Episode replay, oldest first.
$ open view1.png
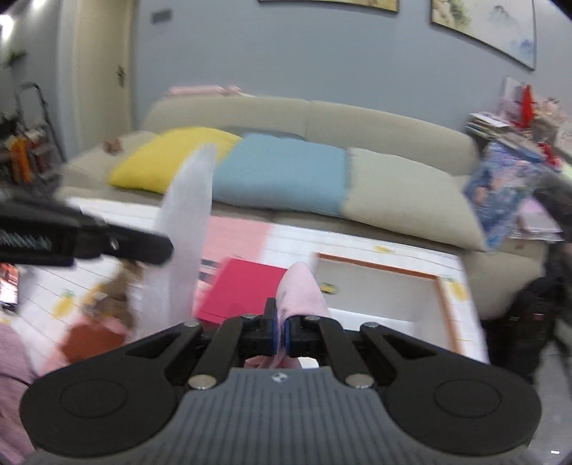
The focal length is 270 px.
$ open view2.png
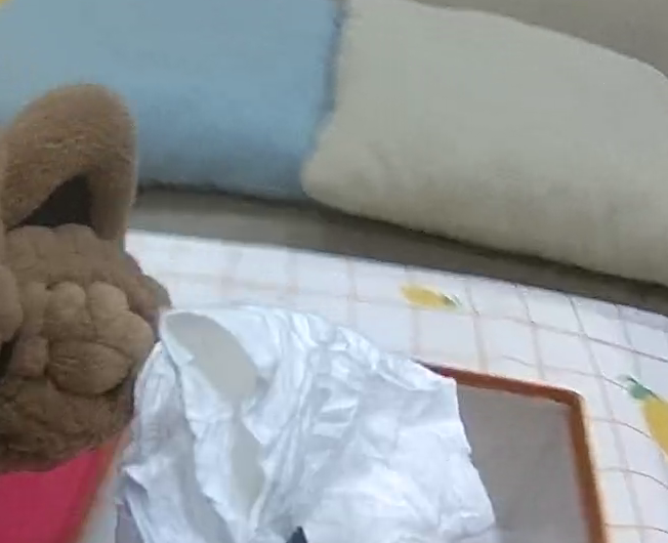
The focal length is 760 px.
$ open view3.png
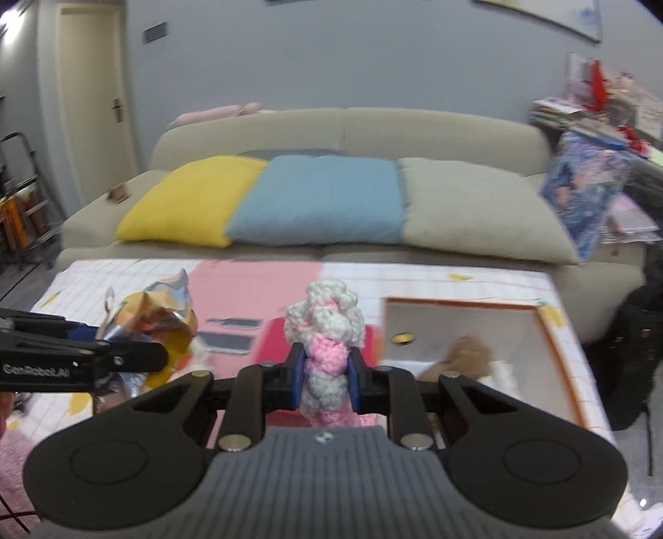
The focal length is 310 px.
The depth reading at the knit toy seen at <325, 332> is 0.127 m.
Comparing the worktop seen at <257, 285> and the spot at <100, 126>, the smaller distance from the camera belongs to the worktop seen at <257, 285>.
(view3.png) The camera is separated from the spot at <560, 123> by 0.925 m.
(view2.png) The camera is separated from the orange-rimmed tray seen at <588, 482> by 0.329 m.
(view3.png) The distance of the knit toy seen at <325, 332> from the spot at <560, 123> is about 1.452 m.
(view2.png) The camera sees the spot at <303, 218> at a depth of 0.690 m.
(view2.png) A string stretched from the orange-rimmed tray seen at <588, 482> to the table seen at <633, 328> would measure 0.347 m.
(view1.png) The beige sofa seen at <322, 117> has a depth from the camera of 1.236 m.
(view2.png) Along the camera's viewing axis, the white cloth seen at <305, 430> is 0.123 m out.
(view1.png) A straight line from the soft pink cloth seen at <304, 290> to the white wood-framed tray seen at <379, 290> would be 0.323 m long.
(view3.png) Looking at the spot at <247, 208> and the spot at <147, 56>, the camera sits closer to the spot at <247, 208>.
